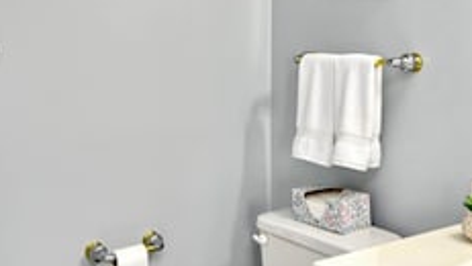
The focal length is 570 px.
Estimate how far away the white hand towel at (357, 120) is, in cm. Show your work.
Opposite edges: (359, 53), (356, 171)
Actual size ≈ 34.0 cm
Size in pixels = √((359 - 356)² + (171 - 53)²) = 118 px
Depth = focal length × actual size / size in pixels = 570 × 34.0 / 118 = 164.2 cm
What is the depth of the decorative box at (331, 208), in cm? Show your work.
Opposite edges: (291, 209), (371, 212)
Actual size ≈ 23.6 cm
Size in pixels = √((371 - 291)² + (212 - 209)²) = 80 px
Depth = focal length × actual size / size in pixels = 570 × 23.6 / 80 = 168.2 cm
